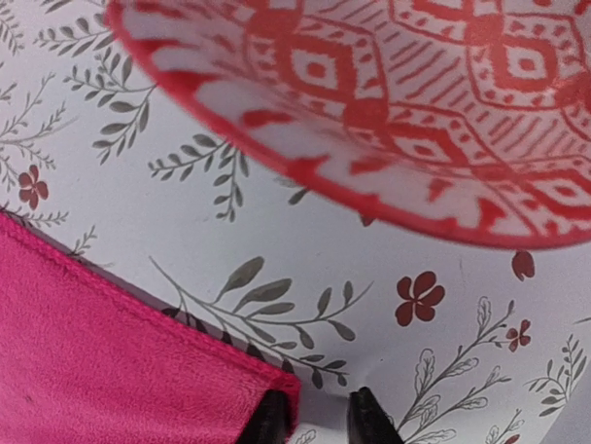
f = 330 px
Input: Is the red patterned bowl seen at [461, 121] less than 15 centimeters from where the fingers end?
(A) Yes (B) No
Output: (A)
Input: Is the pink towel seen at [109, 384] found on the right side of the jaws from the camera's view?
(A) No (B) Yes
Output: (A)
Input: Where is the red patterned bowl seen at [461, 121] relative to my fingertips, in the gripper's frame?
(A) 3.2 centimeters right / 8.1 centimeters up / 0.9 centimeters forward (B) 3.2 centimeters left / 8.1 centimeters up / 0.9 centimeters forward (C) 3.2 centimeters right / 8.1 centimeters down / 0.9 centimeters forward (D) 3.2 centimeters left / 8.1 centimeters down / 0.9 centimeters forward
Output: (A)
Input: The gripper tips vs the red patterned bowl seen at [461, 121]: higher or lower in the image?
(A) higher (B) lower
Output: (B)
